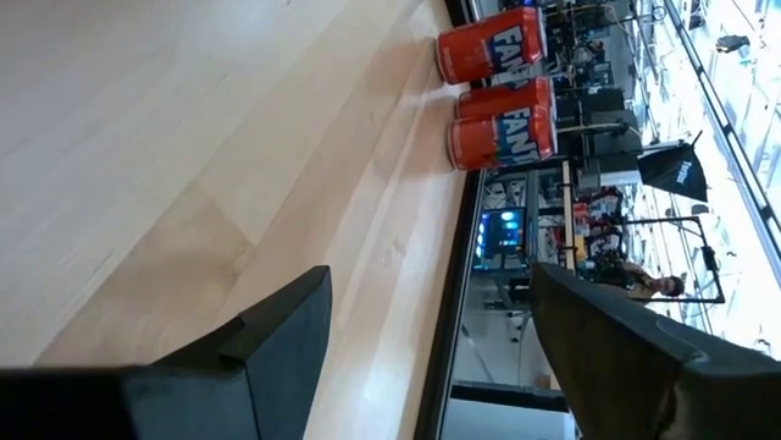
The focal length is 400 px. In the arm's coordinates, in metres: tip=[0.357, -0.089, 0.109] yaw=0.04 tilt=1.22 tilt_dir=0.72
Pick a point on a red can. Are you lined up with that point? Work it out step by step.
Red can: pixel (492, 47)
Spot straight below the gripper: (138, 302)
Error right in the picture ≈ 0.308 m
Error up in the picture ≈ 0.315 m
Picture right, in the arm's axes = (cos(yaw), sin(yaw)) = (cos(0.04), sin(0.04)) = (0.999, 0.040)
Picture up, in the arm's axes = (-sin(yaw), cos(yaw)) = (-0.040, 0.999)
Move = error right · picture right + error up · picture up = 0.308 · (0.999, 0.040) + 0.315 · (-0.040, 0.999) = (0.295, 0.327) m
Goal = tip + move = (0.357, -0.089) + (0.295, 0.327) = (0.652, 0.238) m
Distance to move = √(0.295² + 0.327²) = 0.440 m
Lined up (within 0.02 m)? 0.440 ≥ 0.02, so no
